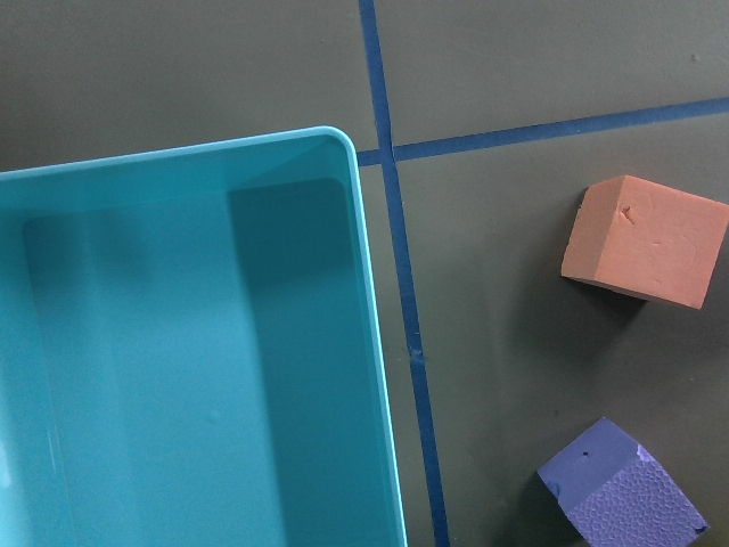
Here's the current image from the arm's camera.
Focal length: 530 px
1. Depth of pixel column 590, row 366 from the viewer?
35.9 centimetres
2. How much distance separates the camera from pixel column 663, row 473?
30.1 centimetres
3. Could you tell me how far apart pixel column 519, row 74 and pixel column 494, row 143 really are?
4.7 centimetres
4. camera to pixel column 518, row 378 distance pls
36.1 centimetres
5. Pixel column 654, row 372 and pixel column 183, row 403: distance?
32.1 centimetres
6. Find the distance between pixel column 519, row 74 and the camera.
34.8 centimetres
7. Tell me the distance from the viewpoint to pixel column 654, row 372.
35.8 centimetres
